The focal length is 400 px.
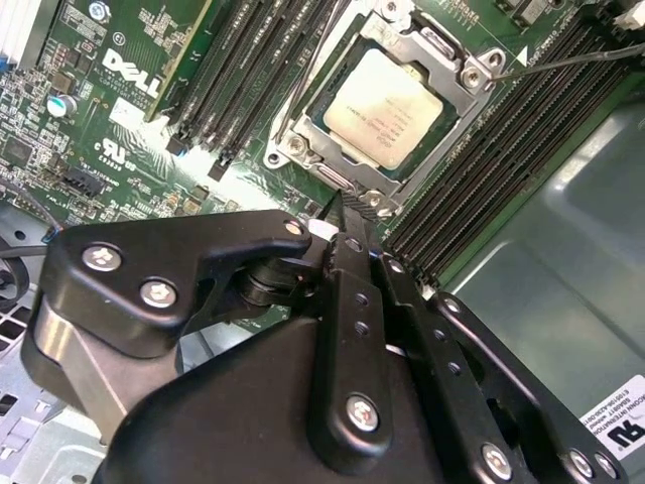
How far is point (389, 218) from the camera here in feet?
0.687

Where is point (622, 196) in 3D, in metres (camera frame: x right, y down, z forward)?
(0.128, -0.018, 0.167)

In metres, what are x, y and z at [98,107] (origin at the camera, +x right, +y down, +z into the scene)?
(-0.103, -0.061, 0.182)

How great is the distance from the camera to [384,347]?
0.271 ft

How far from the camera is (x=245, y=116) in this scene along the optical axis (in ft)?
0.605

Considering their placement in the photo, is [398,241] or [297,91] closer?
[297,91]

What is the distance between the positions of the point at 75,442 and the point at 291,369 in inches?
5.42

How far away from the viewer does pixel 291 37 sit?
0.559ft

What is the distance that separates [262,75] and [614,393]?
179 millimetres

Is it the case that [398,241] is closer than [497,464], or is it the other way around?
[497,464]

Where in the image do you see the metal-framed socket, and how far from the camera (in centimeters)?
(459, 125), 18.9 centimeters

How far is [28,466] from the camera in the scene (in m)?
0.164

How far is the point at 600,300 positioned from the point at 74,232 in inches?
6.68

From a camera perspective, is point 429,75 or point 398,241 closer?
point 429,75

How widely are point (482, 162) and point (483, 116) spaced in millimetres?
22

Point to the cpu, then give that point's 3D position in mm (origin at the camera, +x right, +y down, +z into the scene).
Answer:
[382,109], at (28, -58, 179)

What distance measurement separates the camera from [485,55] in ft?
0.581

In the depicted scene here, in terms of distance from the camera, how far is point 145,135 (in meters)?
0.189

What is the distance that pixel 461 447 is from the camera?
0.067m
